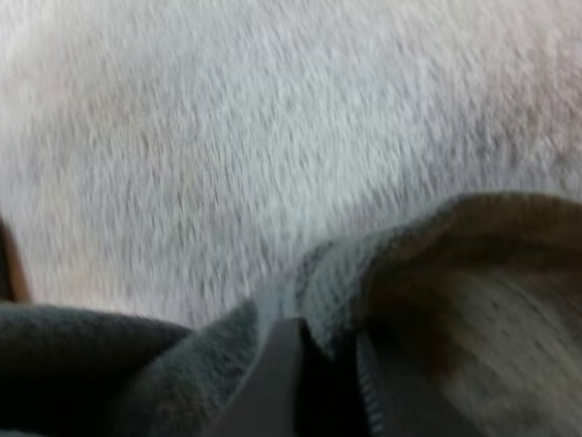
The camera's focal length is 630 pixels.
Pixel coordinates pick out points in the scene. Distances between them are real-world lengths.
Q1. Next, the distance between point (475,69) and point (17,252).
A1. Around 12 inches.

Q2. Point (334,55) closer than 4 inches to the lens? (yes/no)
A2. No

Q3. How far off is point (10,206) from whoever took this picture?
A3. Close to 15 inches.

Q4. Work out how far point (17,252) is from the camera's viewpoint.
A4. 15 inches.

Q5. i need the depth for point (475,69)
A5. Around 8 inches.

Q6. Is point (425,3) further away from the camera than point (33,0)? (yes/no)
A6. No

